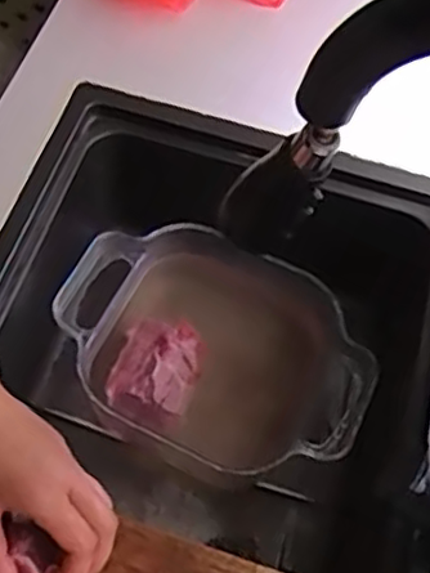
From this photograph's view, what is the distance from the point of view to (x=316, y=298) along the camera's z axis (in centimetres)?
79.3

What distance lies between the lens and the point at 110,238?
2.590 feet

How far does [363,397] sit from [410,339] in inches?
2.83

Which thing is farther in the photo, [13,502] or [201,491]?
[201,491]

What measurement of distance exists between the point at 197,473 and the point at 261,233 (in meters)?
0.249

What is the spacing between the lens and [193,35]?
85.2 centimetres

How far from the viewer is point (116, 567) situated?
0.551 meters

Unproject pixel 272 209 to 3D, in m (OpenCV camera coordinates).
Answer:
(0.056, -0.077, 0.770)

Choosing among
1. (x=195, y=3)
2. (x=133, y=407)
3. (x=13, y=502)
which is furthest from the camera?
(x=195, y=3)

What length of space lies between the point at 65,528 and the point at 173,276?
425mm

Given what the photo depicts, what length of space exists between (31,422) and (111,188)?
0.361 meters

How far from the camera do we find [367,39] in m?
0.302

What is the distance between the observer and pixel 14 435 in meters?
0.488

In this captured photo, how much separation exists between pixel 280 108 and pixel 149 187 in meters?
0.161

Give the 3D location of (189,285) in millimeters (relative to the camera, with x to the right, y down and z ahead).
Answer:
(-29, -2, 880)

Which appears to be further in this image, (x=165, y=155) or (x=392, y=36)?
(x=165, y=155)

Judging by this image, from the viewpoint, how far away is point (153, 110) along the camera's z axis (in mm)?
784

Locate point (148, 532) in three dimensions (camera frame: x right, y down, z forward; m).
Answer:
(-0.048, 0.177, 0.562)

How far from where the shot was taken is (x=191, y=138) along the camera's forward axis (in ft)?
2.566

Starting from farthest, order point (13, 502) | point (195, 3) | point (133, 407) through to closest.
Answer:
point (195, 3)
point (133, 407)
point (13, 502)

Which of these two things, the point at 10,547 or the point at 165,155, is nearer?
the point at 10,547

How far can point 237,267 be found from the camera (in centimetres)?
83.4

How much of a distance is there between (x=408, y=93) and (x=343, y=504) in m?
0.403
